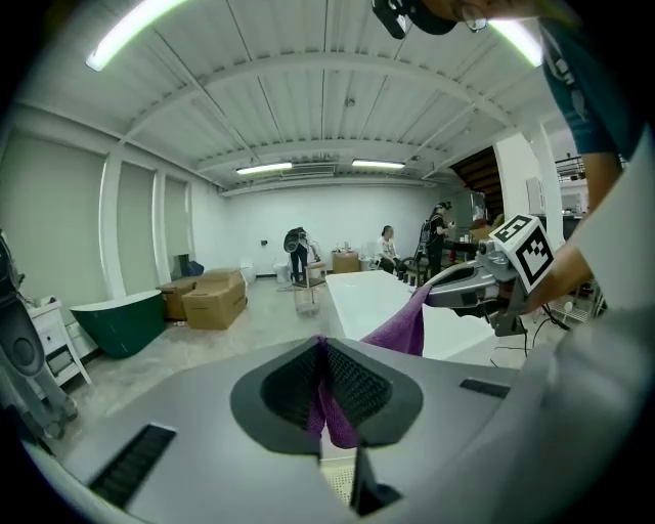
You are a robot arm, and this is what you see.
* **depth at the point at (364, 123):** 85.5 inches
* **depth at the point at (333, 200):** 177.9 inches
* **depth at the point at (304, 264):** 141.6 inches
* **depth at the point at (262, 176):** 156.2 inches
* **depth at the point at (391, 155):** 125.8 inches
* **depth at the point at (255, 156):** 102.4 inches
